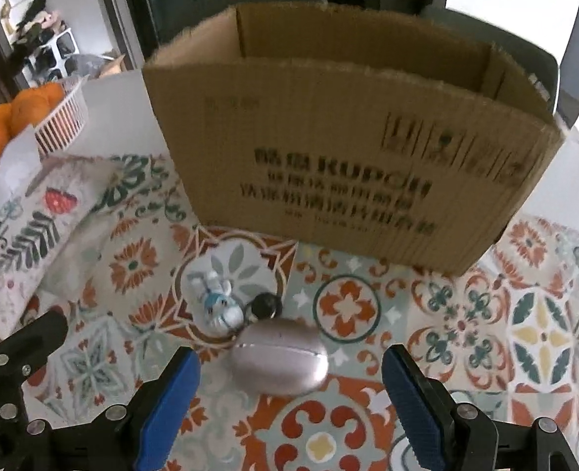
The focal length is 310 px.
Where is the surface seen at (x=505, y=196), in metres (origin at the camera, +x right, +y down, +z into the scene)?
(0.124, -0.026, 0.143)

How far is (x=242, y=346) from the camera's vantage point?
0.580ft

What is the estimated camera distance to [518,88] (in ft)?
0.489

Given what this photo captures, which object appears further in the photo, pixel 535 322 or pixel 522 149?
pixel 535 322

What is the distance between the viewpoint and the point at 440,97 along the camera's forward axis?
11.6cm

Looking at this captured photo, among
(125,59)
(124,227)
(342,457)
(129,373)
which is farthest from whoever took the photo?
(125,59)

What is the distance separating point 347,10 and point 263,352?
0.892 ft

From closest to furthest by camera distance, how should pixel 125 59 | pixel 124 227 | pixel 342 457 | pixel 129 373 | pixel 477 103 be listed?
pixel 477 103 < pixel 342 457 < pixel 129 373 < pixel 124 227 < pixel 125 59

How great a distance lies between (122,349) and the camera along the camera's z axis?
7.91 inches

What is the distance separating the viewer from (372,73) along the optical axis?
11.9cm

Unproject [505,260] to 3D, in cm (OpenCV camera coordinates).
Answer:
(19.9, 1.7, 23.1)

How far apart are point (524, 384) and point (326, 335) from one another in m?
0.171

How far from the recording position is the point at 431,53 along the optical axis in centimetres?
20.9

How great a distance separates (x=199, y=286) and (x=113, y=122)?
0.358m

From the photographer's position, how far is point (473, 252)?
19.1 centimetres

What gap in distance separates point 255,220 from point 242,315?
0.251ft

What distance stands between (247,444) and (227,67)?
22.0cm

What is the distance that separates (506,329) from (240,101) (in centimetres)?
25.2

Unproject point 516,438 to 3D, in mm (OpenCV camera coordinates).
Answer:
(64, 54, 53)

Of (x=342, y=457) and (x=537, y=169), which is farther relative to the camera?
(x=342, y=457)

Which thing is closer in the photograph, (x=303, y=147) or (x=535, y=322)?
(x=303, y=147)

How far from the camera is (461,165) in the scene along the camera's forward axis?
0.141 meters

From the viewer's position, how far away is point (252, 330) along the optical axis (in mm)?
183
